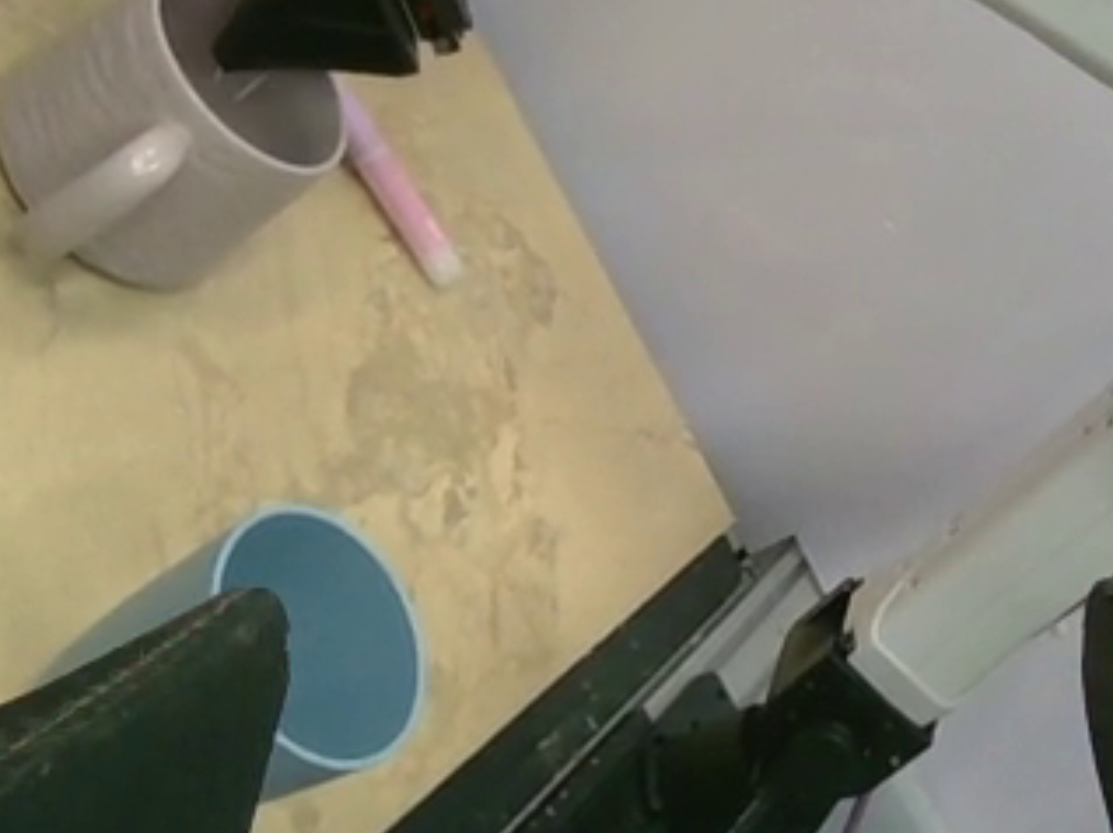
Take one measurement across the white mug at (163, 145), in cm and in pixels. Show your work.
Physical size ≈ 9.2 cm
Edges: (73, 33), (240, 240)
Size in the image = √((240 - 73)² + (240 - 33)²) = 266 px
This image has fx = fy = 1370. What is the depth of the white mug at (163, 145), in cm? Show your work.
Depth = focal length · physical size / size in the image = 1370 · 9.2 / 266 = 47.4 cm
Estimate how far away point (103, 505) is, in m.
0.468
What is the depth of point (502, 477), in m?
0.690
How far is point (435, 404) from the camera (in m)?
0.667
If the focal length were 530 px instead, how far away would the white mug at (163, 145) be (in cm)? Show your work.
Depth = focal length · physical size / size in the image = 530 · 9.2 / 266 = 18.3 cm
